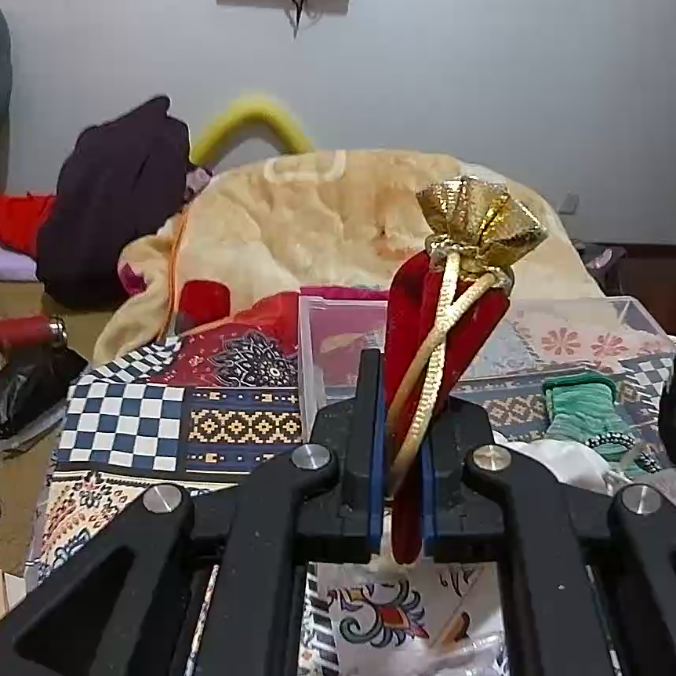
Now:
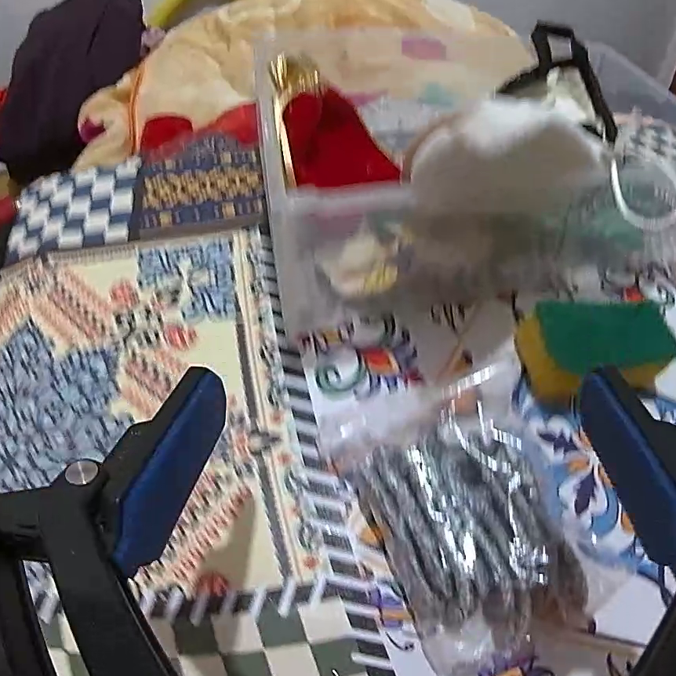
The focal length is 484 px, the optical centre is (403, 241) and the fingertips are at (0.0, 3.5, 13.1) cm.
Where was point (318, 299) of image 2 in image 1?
[345, 569]
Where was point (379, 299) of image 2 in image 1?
[396, 571]
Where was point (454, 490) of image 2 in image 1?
out of view
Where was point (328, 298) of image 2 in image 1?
[354, 569]
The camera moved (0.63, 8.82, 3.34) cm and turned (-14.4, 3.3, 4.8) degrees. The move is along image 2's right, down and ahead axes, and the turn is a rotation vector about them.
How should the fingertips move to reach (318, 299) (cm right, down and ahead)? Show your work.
In image 1: (345, 569)
Lens distortion: too large to triangulate
Estimated depth ≈ 18.8 cm
Right of the camera = (x - centre x) * depth / focal length = (318 - 403) * 18.8 / 484 = -3.3 cm
Down from the camera = (y - centre y) * depth / focal length = (299 - 241) * 18.8 / 484 = 2.3 cm
From the fingertips = (right, down, depth) - fingertips = (-3.3, 2.3, 18.8) - (0.0, 3.5, 13.1) = (-3.3, -1.2, 5.7) cm
Would the fingertips close on that exact spot? no
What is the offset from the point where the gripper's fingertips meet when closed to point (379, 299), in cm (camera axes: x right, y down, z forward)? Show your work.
In image 1: (396, 571)
Lens distortion: too large to triangulate
Estimated depth ≈ 20.5 cm
Right of the camera = (x - centre x) * depth / focal length = (379 - 403) * 20.5 / 484 = -1.0 cm
Down from the camera = (y - centre y) * depth / focal length = (299 - 241) * 20.5 / 484 = 2.5 cm
From the fingertips = (right, down, depth) - fingertips = (-1.0, 2.5, 20.5) - (0.0, 3.5, 13.1) = (-1.0, -1.0, 7.4) cm
Would the fingertips close on that exact spot? no
